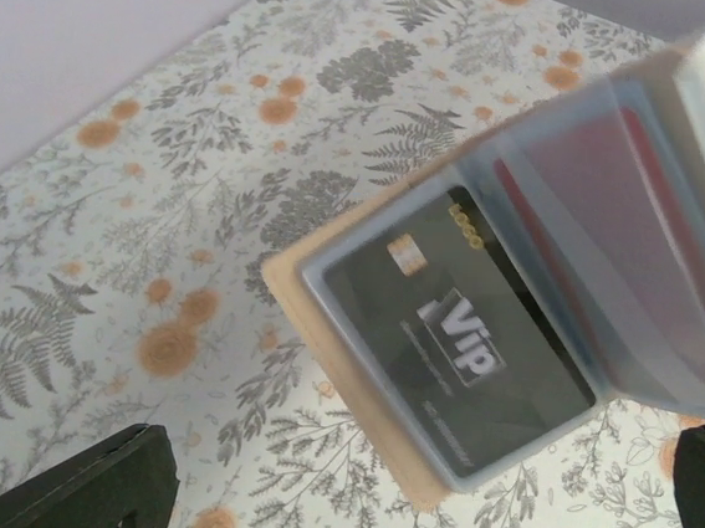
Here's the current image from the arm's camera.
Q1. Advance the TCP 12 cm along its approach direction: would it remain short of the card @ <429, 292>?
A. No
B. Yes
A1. A

